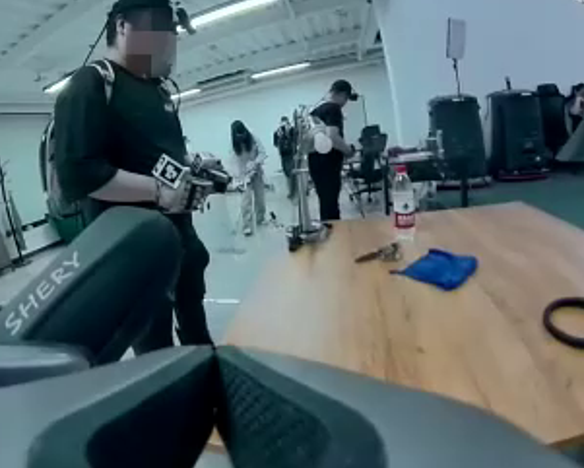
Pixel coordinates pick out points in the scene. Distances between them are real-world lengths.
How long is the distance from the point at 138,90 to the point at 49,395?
928mm

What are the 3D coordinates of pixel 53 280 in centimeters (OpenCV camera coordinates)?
(-10.8, 2.5, 10.7)

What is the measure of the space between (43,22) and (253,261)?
349.2 centimetres

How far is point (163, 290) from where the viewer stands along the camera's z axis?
145 millimetres

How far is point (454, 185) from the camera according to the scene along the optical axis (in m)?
3.372

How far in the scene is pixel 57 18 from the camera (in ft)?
5.999

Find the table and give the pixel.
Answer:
(493, 331)

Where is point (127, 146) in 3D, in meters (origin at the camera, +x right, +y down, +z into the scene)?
(-0.469, -0.253, 0.730)

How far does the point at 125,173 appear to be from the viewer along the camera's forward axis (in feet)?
2.291

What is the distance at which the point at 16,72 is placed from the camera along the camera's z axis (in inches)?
98.76

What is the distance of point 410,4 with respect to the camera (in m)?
2.839

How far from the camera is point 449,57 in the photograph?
263.6 cm

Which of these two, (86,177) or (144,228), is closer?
(144,228)

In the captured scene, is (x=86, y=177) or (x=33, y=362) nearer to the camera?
(x=33, y=362)

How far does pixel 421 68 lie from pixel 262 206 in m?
2.619

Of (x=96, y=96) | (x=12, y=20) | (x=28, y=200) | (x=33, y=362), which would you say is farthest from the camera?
(x=28, y=200)

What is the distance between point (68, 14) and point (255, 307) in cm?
323.3

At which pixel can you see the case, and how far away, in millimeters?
(458, 136), 3075 millimeters

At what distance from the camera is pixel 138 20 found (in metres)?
0.668
